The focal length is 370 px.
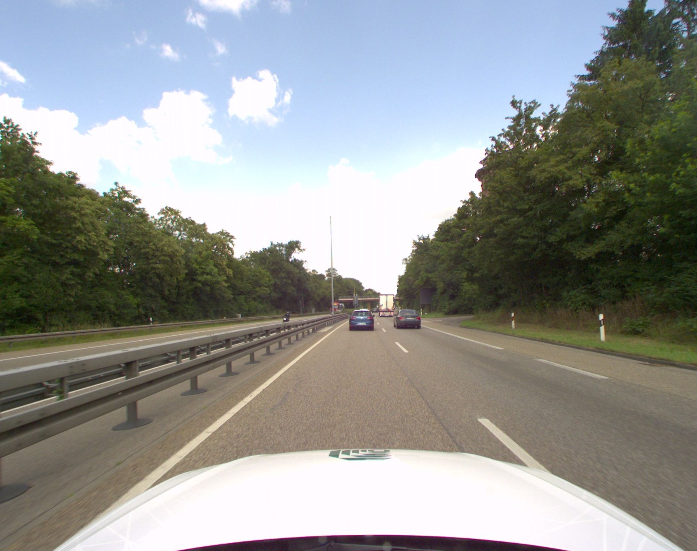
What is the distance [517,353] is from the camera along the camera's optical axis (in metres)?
12.1

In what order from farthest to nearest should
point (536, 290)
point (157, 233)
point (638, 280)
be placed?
point (157, 233) → point (536, 290) → point (638, 280)

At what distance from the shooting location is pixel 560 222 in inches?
811

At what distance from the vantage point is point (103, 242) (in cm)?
2582

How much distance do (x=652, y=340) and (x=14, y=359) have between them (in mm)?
24725

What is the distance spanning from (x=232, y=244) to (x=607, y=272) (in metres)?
51.1

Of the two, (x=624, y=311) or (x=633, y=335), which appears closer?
(x=633, y=335)

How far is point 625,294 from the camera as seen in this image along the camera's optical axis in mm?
17706

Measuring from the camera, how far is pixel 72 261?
2576cm

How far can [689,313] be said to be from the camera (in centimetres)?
1333

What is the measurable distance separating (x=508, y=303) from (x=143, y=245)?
107 feet

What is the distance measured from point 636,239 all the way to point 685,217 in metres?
2.26

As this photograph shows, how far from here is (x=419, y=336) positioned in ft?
65.6

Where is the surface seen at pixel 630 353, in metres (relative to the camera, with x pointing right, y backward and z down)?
(8.70, -11.24, 2.38)

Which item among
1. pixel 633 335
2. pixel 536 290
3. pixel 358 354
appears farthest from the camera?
pixel 536 290

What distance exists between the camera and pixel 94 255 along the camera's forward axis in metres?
26.1

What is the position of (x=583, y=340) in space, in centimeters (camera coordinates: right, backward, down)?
(913, -1427, 251)

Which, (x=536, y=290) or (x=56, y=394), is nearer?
(x=56, y=394)

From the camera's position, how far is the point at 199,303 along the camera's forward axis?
45.4 meters

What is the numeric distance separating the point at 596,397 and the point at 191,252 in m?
52.4

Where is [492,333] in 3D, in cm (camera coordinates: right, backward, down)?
(836, -2135, 337)

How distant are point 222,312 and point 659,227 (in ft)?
157

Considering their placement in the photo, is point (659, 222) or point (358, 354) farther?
point (659, 222)
